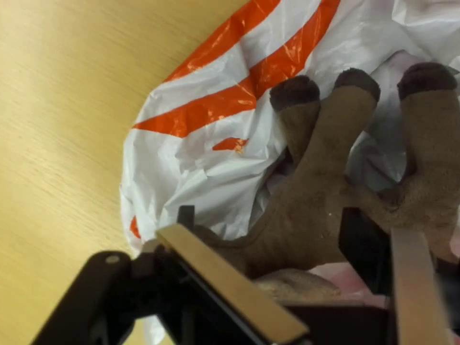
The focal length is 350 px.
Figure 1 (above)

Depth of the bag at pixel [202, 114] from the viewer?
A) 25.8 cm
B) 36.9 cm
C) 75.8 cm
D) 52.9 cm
A
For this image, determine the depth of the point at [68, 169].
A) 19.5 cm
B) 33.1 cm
B
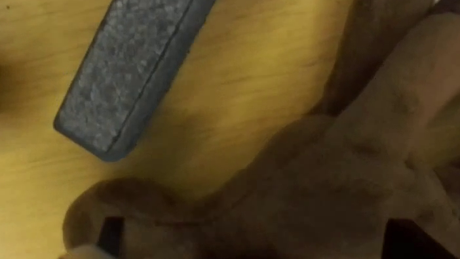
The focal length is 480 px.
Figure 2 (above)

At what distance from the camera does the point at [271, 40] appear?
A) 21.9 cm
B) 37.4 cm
A
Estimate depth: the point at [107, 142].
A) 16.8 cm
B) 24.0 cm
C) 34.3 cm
A
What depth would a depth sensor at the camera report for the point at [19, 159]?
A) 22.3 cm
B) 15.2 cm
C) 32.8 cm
A
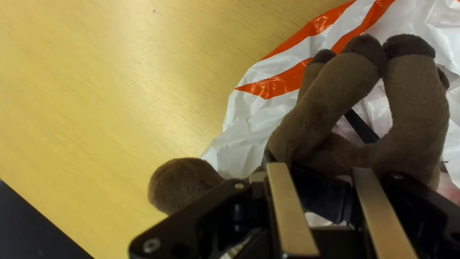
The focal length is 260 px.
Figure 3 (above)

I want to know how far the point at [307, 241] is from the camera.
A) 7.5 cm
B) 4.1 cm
A
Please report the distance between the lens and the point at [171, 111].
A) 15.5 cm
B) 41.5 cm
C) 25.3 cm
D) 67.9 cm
B
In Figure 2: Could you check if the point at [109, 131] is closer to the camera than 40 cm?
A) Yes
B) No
A
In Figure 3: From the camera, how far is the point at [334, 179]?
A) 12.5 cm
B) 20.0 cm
A
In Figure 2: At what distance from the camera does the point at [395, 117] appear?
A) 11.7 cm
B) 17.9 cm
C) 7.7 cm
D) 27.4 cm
B
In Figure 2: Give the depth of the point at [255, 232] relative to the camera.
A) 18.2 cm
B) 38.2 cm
A
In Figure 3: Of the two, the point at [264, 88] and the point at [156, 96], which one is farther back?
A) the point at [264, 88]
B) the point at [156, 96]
B
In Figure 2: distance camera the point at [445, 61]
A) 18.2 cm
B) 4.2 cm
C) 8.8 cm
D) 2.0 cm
A
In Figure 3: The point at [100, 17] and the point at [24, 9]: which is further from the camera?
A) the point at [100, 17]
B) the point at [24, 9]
B
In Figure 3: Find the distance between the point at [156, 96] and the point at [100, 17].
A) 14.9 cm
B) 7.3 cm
A
